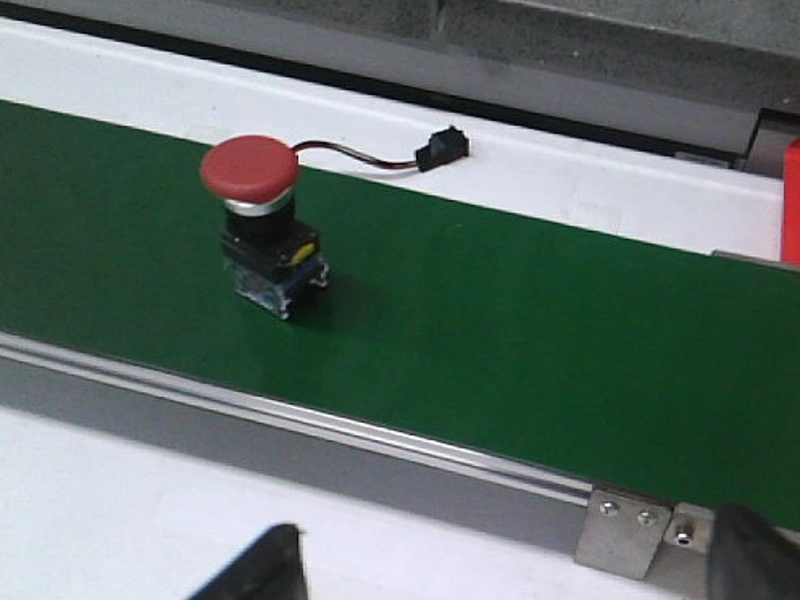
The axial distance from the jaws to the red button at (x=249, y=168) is twenty-four centimetres.
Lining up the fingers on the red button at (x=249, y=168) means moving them ten centimetres left and three centimetres up.
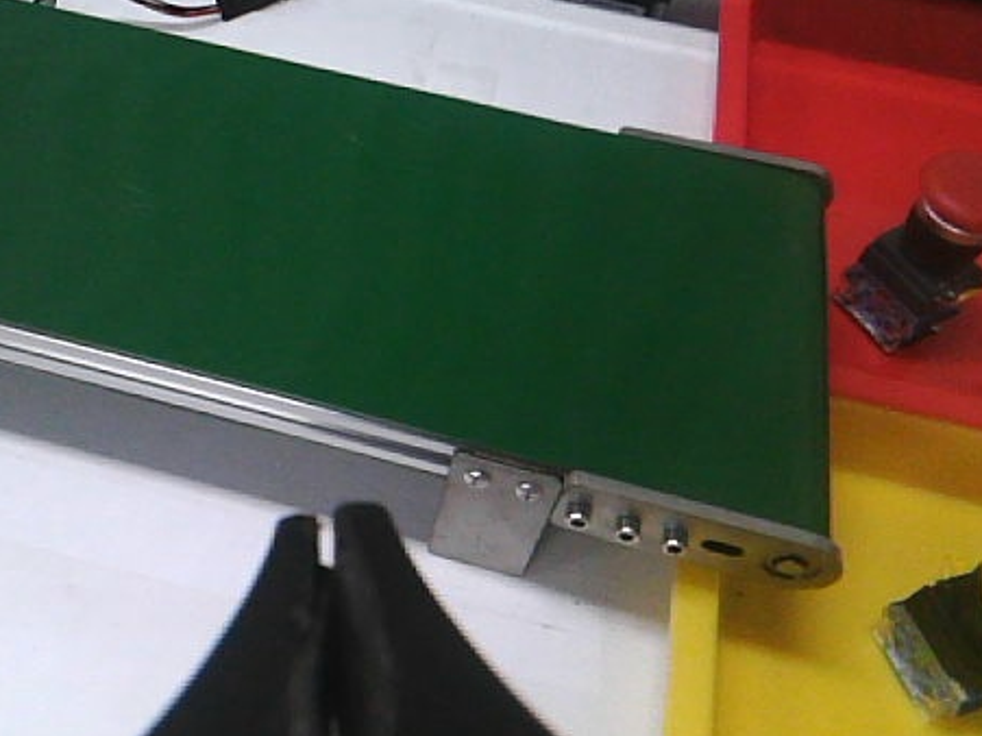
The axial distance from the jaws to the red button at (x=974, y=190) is twenty-seven centimetres.
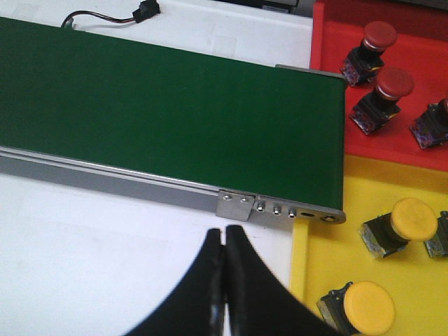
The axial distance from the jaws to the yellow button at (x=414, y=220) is fifteen centimetres.
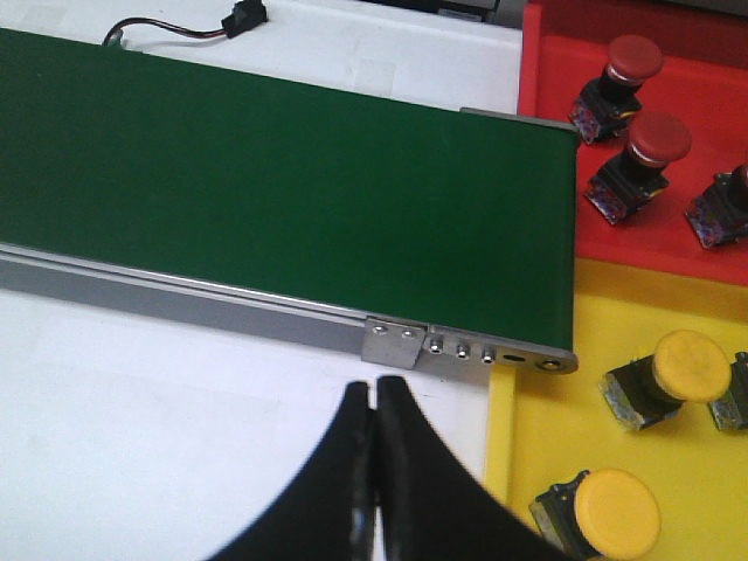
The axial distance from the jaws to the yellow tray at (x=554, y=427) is nineteen centimetres.
